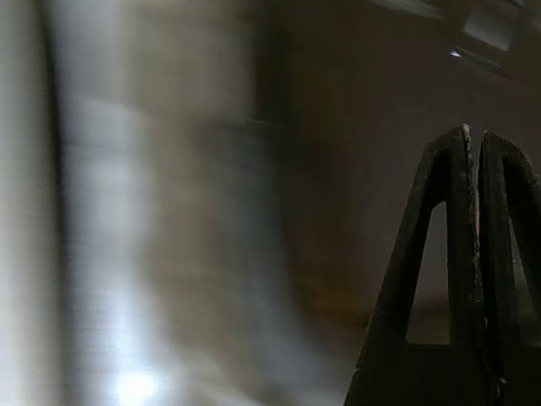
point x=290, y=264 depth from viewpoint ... 36.8 cm
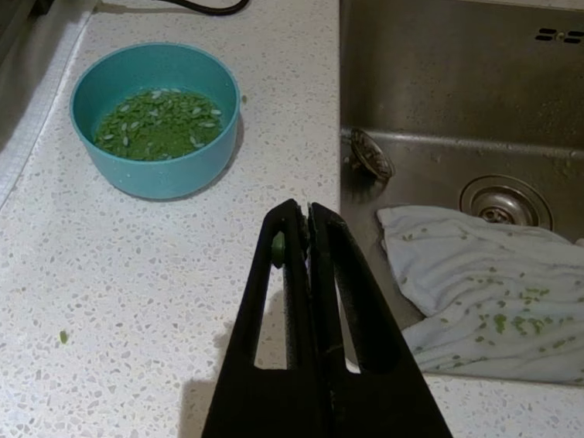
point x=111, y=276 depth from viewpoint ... 29.4 cm
